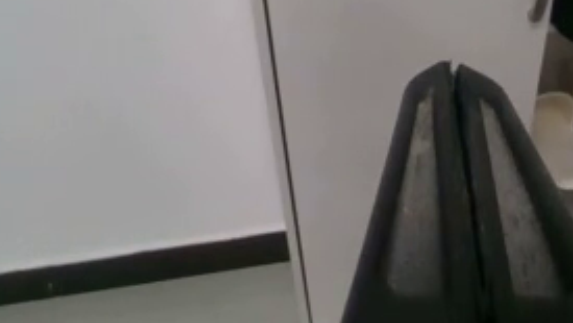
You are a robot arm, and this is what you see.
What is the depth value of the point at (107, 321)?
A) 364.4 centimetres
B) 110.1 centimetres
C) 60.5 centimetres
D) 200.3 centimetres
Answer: B
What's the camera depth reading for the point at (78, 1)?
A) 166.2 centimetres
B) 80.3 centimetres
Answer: B
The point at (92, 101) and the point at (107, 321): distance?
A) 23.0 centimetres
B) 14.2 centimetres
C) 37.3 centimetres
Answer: C
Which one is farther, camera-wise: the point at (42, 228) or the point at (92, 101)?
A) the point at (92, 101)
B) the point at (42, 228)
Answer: B
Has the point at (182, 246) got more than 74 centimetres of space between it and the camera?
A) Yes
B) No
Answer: A
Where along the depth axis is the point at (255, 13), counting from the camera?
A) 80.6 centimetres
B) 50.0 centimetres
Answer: B
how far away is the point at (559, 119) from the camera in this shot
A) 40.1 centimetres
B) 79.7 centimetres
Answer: B
